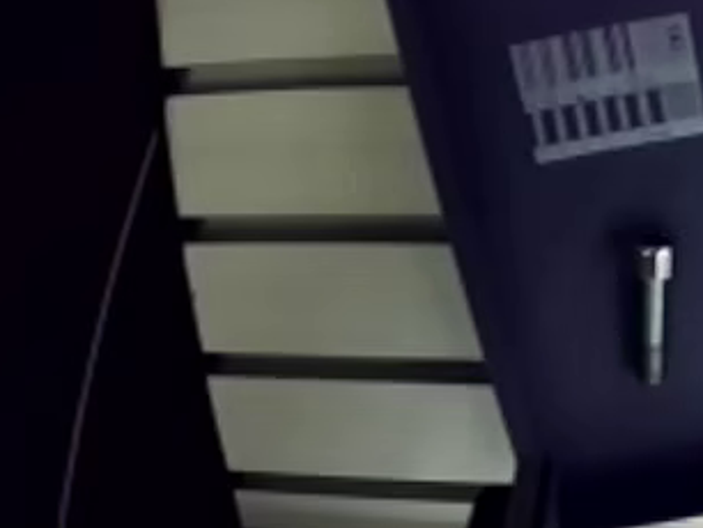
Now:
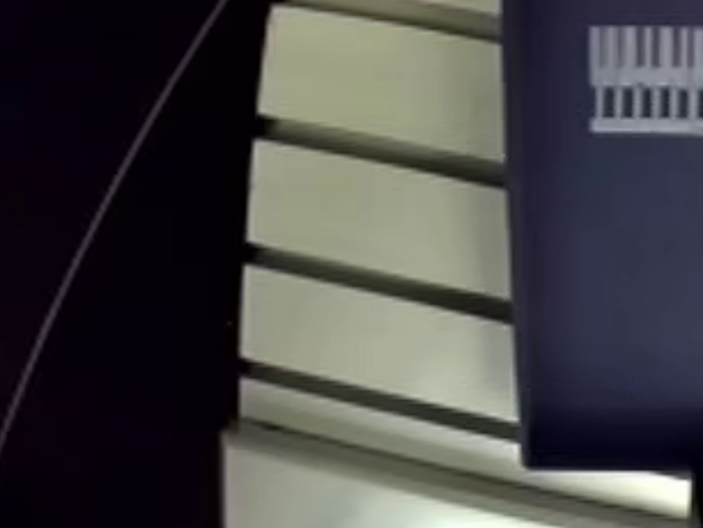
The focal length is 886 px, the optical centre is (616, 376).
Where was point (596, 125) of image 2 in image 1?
[540, 154]
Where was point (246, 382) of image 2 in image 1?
[242, 494]
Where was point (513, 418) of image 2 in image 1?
[516, 480]
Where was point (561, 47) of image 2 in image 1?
[481, 74]
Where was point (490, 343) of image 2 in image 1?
[481, 408]
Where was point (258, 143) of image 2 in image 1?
[188, 248]
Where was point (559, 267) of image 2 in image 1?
[535, 317]
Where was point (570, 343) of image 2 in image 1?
[567, 394]
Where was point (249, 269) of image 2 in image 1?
[214, 381]
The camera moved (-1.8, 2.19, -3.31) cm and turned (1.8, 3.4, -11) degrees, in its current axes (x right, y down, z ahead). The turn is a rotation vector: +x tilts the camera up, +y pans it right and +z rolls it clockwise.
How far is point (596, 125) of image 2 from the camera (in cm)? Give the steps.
Same point in image 1: (540, 154)
Lens distortion: too large to triangulate
Depth by eye ≈ 28.2 cm
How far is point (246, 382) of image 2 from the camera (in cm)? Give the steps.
Same point in image 1: (242, 494)
Lens distortion: too large to triangulate
Depth by eye ≈ 33.8 cm
